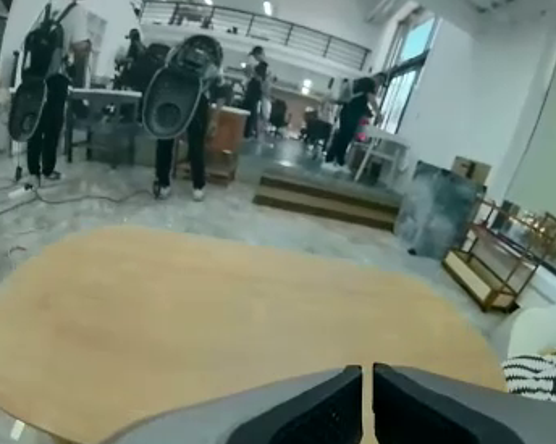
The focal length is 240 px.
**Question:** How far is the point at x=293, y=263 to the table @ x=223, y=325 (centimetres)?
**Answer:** 24.5 centimetres

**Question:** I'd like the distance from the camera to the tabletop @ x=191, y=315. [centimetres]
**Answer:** 38.9 centimetres

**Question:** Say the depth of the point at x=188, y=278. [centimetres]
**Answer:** 47.6 centimetres

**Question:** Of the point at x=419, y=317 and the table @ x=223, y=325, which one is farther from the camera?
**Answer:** the point at x=419, y=317

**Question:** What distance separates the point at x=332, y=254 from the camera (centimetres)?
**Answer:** 164.7 centimetres

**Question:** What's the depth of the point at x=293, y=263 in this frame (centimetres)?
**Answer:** 58.0 centimetres

